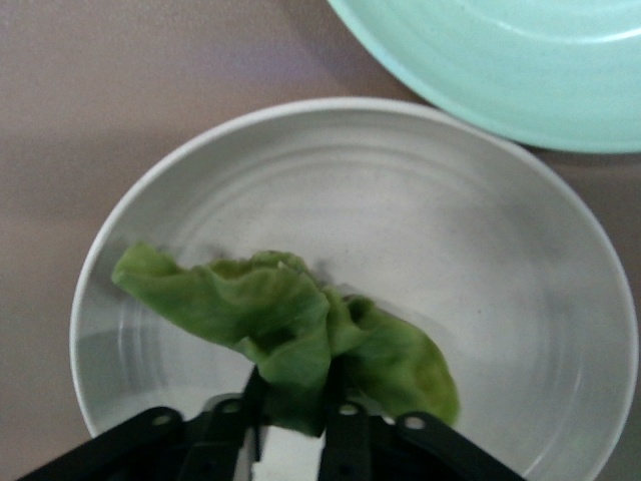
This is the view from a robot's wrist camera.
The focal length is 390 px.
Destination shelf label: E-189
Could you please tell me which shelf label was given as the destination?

The destination shelf label is E-189.

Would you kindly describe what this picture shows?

A black gripper pinches a crumpled green item that looks like lettuce over a whitish plate, with part of a mint-green plate at the upper right.

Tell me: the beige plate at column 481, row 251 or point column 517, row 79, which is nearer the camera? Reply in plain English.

That would be point column 517, row 79.

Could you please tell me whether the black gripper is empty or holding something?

Holding something

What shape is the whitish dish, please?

Round

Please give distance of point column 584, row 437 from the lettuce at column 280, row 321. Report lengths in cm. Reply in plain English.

It comes to 12.1 cm.

